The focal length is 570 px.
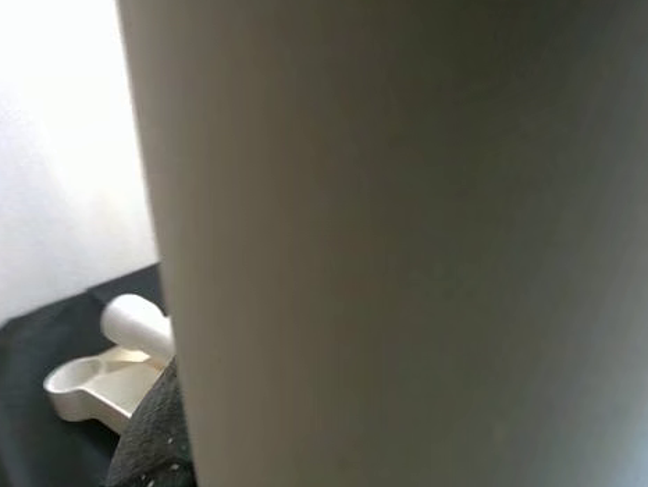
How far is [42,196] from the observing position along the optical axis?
0.774m

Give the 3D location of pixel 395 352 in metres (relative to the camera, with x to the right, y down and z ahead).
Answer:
(0.007, 0.010, 0.052)

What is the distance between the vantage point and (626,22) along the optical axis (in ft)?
0.136

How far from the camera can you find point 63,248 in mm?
807

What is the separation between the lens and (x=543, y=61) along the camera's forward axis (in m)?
0.043

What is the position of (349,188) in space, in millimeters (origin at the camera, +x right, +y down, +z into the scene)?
(2, -5, 47)

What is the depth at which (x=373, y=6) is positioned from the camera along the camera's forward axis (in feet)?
0.140

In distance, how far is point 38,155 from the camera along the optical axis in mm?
756

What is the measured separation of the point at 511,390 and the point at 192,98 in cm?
4.0

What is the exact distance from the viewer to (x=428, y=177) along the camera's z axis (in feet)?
0.151

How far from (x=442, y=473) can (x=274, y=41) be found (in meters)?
0.044

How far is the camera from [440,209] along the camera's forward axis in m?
0.047

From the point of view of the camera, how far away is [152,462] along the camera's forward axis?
6.8 centimetres

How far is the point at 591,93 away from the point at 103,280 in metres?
0.878

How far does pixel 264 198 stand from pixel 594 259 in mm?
29

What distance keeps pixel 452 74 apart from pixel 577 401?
3.4cm

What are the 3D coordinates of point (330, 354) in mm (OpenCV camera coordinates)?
(1, 10, 53)
